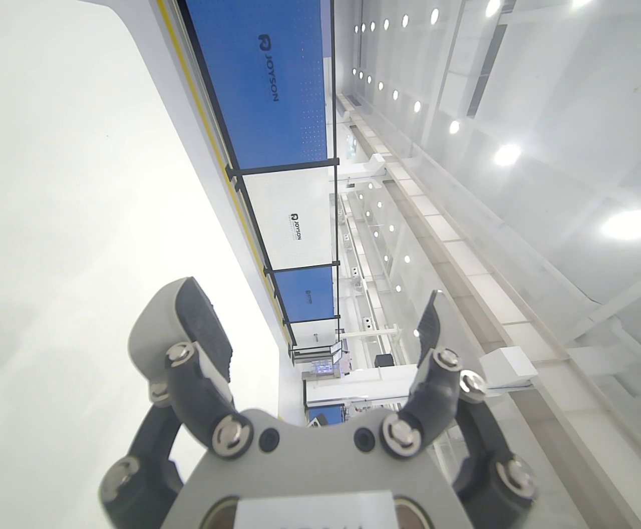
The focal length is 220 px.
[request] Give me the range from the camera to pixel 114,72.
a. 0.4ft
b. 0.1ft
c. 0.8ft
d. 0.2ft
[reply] c
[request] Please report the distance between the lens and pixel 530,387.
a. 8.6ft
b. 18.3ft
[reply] a
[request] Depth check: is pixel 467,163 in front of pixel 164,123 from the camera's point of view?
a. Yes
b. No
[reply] b
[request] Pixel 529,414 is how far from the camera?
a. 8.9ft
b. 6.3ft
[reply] a
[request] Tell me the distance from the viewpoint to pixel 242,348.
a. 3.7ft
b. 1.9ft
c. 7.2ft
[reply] b
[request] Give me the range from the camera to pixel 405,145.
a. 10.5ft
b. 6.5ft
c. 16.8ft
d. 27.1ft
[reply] c
